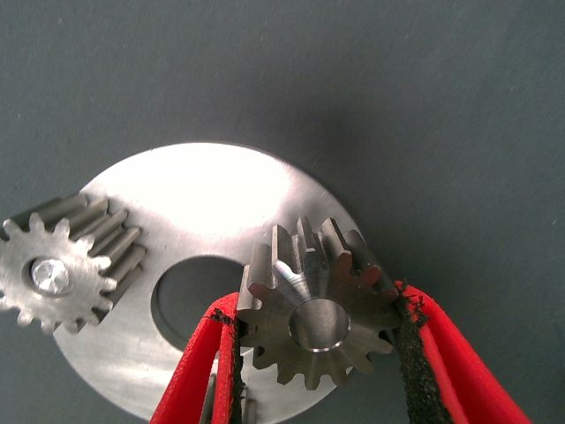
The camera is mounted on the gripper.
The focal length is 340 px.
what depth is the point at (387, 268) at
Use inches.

5.7 inches

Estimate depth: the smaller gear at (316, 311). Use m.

0.088 metres

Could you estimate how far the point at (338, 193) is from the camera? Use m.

0.134 metres

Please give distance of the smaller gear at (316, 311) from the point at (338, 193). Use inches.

2.3 inches

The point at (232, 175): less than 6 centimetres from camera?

nope

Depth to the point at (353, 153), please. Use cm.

13.0 centimetres

